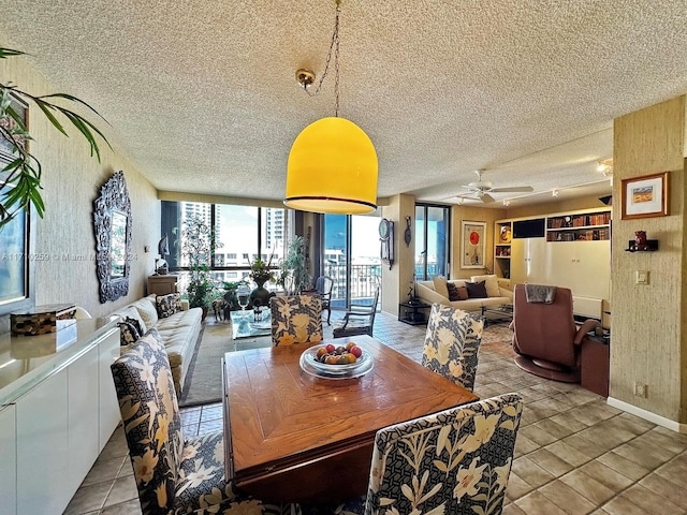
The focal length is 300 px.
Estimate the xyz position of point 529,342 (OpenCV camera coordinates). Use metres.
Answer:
(2.12, 0.97, 3.38)

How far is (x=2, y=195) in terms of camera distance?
59.7 inches

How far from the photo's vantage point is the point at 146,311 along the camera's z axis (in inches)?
139

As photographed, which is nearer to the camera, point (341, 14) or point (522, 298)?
point (341, 14)

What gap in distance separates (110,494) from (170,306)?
9.61ft

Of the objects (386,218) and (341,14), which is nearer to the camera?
(341,14)

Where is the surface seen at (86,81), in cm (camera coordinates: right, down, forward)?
(-177, -122, 205)

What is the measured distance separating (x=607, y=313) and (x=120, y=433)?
6986mm

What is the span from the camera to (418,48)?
66.6 inches

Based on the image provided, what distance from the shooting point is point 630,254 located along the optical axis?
8.27ft

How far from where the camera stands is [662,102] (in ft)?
7.51

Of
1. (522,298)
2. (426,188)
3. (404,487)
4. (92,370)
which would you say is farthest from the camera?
(426,188)

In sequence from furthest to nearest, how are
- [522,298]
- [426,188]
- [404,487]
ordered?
1. [426,188]
2. [522,298]
3. [404,487]

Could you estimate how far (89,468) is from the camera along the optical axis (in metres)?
1.72

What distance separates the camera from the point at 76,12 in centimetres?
146

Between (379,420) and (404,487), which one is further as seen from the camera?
(379,420)

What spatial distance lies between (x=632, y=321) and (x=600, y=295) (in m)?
3.60

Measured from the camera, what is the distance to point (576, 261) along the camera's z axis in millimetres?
5723

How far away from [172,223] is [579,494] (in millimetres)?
7062

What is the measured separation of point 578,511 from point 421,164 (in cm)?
354

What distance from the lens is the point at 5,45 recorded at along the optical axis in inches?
66.2

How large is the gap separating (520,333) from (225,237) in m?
5.76

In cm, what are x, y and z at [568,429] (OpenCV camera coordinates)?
(173, 132, 228)
